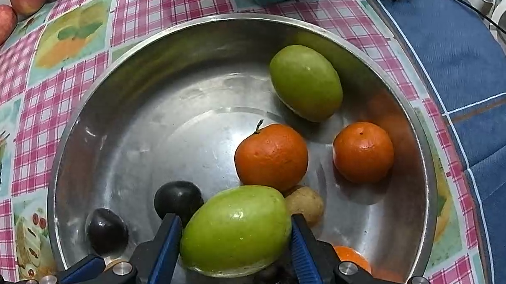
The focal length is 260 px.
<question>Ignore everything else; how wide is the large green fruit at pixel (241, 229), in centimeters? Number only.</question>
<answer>4.8</answer>
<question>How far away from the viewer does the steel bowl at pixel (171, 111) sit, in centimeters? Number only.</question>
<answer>17.6</answer>
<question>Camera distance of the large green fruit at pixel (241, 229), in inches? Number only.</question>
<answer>3.8</answer>
